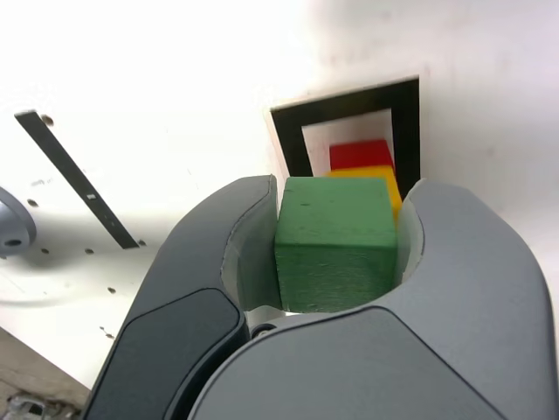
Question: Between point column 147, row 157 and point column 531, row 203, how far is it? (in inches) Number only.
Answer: 12.0

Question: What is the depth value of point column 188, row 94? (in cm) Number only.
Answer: 23.3

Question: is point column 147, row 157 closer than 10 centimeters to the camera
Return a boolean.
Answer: False

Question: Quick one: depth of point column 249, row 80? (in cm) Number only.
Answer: 22.3

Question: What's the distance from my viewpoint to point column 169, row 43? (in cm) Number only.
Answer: 21.2

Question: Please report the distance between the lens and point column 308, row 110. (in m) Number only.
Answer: 0.233

